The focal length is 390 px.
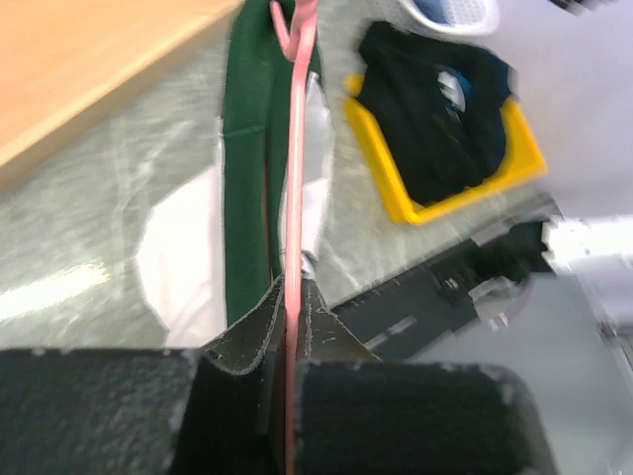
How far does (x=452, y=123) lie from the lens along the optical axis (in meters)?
0.61

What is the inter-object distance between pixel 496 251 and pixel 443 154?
177 mm

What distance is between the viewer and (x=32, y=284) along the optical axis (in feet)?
1.34

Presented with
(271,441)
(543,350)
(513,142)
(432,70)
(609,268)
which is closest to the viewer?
(271,441)

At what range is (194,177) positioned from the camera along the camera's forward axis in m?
0.51

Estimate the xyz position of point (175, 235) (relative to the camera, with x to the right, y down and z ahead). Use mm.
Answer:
(-174, -6, 482)

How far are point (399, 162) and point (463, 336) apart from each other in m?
0.30

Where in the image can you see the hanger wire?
(296, 197)

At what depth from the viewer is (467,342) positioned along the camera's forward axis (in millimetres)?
637

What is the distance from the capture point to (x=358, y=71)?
26.55 inches

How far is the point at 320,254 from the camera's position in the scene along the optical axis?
560 millimetres

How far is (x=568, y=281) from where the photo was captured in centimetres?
78.5

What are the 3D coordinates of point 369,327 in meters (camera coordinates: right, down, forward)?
(0.079, 0.127, 0.564)

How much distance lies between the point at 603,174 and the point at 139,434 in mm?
906

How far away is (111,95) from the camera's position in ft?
1.46

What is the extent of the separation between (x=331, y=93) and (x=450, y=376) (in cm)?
65.6

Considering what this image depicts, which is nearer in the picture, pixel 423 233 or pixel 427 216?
pixel 427 216
